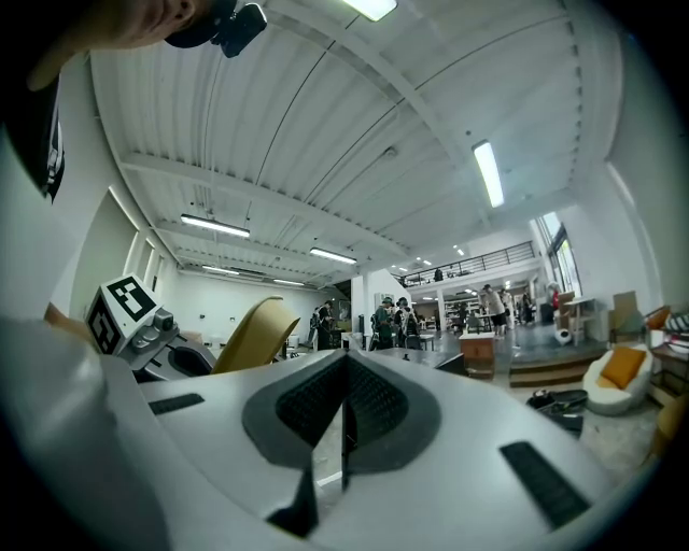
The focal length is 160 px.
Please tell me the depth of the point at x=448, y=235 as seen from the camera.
313.6 centimeters
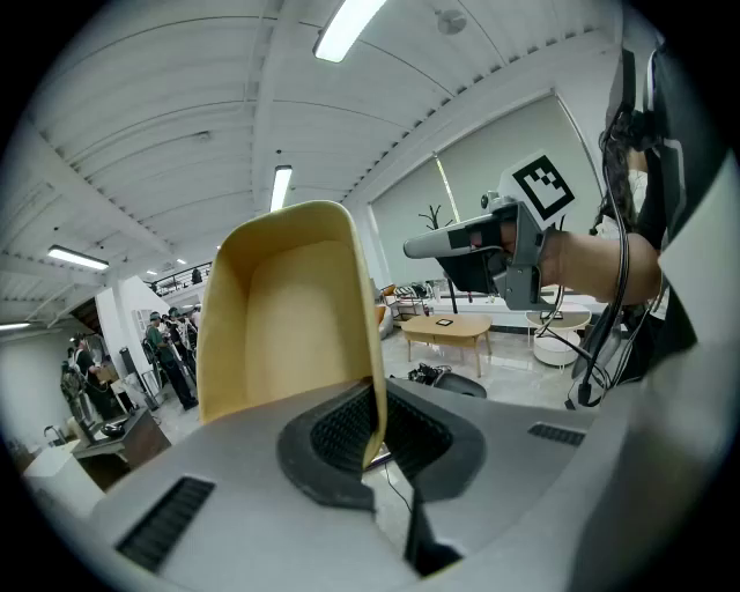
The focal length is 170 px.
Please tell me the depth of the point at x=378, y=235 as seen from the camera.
353.8 centimeters
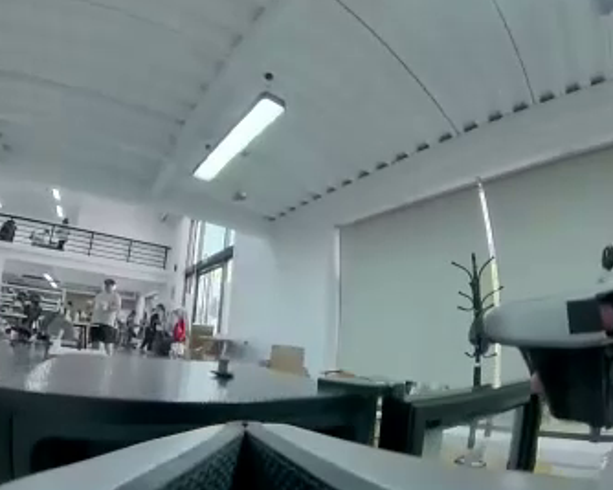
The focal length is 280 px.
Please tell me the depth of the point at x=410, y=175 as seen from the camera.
287.2 centimeters
